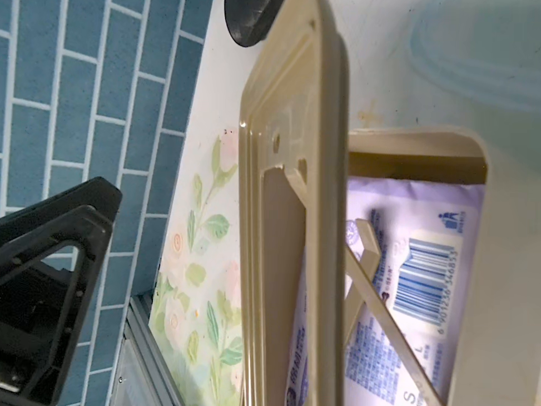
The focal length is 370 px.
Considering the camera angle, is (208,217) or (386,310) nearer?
(386,310)

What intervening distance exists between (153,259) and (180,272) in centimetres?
15.6

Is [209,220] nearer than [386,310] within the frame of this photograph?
No

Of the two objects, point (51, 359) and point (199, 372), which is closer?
point (51, 359)

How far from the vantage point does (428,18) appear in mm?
227

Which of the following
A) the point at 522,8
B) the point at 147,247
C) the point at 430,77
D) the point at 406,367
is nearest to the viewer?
the point at 406,367

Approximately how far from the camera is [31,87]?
0.47 meters

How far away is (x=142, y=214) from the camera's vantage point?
1.966 ft

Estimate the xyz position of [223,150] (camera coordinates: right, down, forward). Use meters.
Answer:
(-0.048, -0.052, 0.426)

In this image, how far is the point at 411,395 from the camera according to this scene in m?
0.14

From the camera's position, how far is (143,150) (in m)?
0.56

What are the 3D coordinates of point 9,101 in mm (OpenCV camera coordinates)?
(-287, -104, 469)

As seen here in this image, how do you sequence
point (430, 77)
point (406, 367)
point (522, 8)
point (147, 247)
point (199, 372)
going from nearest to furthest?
point (406, 367) < point (522, 8) < point (430, 77) < point (199, 372) < point (147, 247)

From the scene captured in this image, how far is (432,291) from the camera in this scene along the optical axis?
13.6 cm

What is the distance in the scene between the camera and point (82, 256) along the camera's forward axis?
156 millimetres

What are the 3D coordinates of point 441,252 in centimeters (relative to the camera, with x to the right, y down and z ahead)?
(6.5, 1.8, 13.4)

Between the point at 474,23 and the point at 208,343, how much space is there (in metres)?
0.38

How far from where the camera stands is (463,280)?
0.13 metres

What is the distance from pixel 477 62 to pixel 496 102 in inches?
1.00

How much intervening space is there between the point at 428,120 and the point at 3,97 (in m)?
0.46

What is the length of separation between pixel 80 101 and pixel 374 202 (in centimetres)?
45.5

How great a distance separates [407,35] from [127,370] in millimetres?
629

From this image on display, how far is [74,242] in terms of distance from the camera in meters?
0.17
